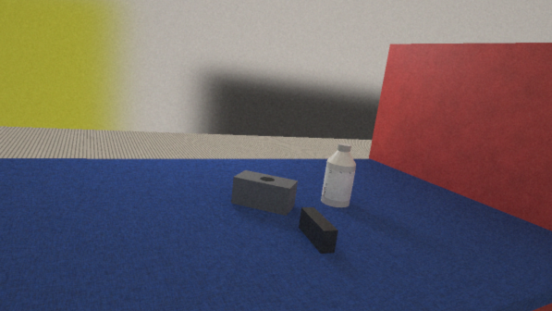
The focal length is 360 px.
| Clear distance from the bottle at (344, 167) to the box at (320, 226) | 14 cm |
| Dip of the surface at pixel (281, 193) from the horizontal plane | 90° |
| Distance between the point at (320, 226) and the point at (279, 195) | 15 cm |
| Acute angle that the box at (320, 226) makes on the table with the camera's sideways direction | 72° |
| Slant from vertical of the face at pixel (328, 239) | 0° |
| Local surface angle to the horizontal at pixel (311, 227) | 90° |
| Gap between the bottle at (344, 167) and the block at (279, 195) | 8 cm |
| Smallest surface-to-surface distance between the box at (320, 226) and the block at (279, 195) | 6 cm |
